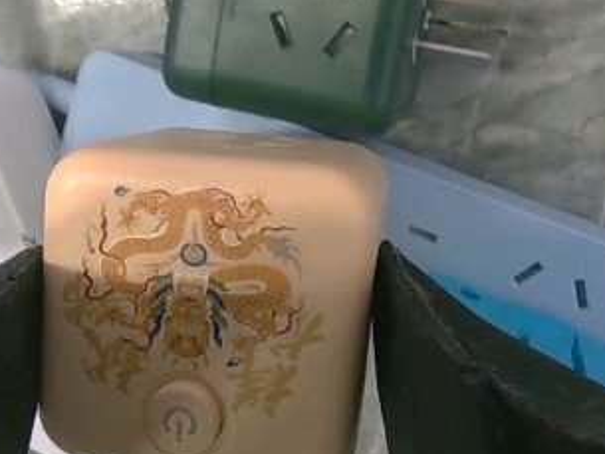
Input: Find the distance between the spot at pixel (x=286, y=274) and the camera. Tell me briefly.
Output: Close to 0.127 meters.
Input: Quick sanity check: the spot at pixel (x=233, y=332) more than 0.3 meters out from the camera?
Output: no
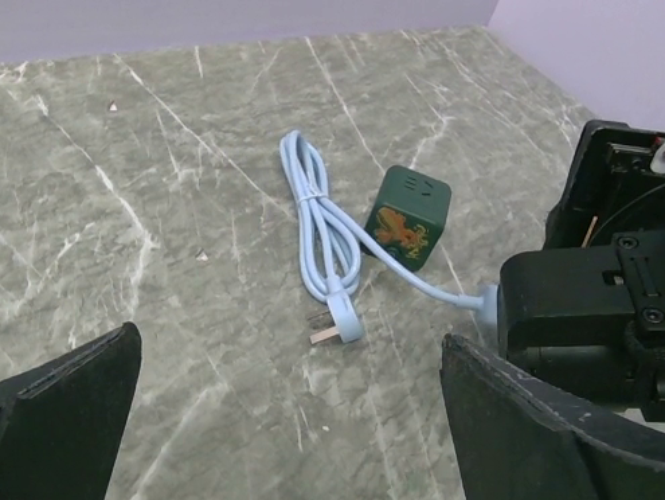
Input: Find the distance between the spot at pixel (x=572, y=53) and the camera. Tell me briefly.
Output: Close to 0.773 meters.
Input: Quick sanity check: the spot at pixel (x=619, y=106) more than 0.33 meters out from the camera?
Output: yes
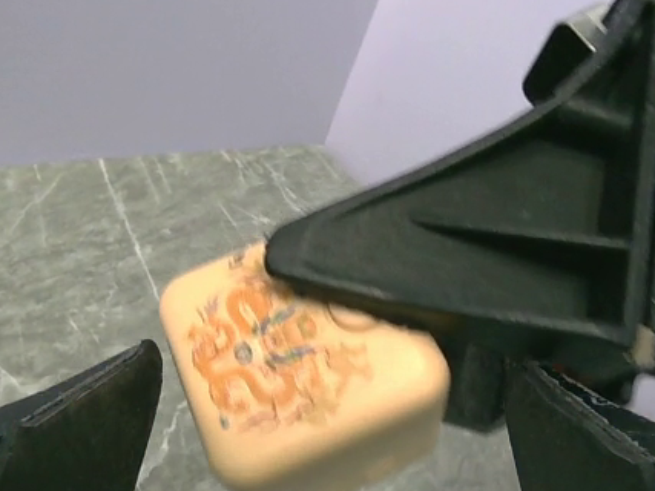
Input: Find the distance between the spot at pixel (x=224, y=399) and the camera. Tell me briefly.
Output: Close to 0.129 meters.
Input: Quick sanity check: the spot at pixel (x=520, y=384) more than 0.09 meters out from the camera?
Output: yes
